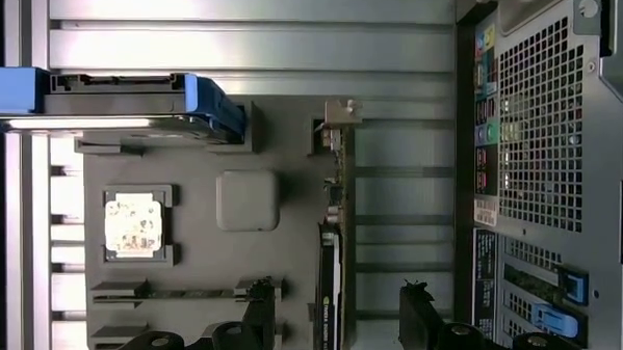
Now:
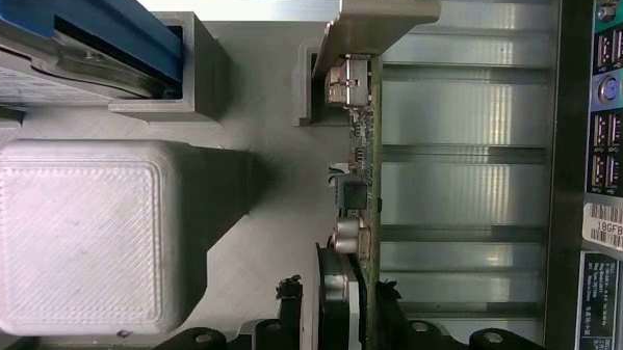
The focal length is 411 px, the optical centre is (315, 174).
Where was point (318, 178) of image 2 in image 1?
[318, 185]
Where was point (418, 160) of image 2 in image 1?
[377, 176]
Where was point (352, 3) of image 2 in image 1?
[330, 119]
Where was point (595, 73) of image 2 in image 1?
[476, 124]
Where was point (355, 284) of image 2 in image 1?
[336, 236]
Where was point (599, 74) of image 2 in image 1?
[478, 125]
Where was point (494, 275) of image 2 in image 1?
[426, 245]
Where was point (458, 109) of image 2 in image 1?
[401, 145]
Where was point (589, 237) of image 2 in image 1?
[476, 219]
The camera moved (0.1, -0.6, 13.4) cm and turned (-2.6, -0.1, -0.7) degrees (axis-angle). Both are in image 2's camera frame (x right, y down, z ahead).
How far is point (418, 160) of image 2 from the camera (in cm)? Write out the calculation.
Match in image 1: (377, 176)
Lens distortion: small
With the camera's turn undone = (377, 176) rotated by (2.6, 0.1, 0.7) degrees = (378, 158)
Shift in x = 378 - 418 = -40 px
Pixels from centre = 378 - 315 = 63 px
Depth = (focal length * move right - pixels from centre * move ahead) / shift = (411 * 0.1 - 63 * 13.4) / (-40) = (41.1 - 844.2) / (-40) = -803.1 / (-40) = 20.1 cm
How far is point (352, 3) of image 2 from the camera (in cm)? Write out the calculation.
Match in image 1: (330, 119)
Lens distortion: small
With the camera's turn undone = (330, 119) rotated by (2.6, 0.1, 0.7) degrees = (332, 100)
Shift in y = 100 - 3 = 97 px
Pixels from centre = 100 - 174 = -74 px
Depth = (focal length * move down - pixels from centre * move ahead) / shift = (411 * (-0.6) - (-74) * 13.4) / 97 = (-246.6 - (-991.6)) / 97 = 745 / 97 = 7.7 cm
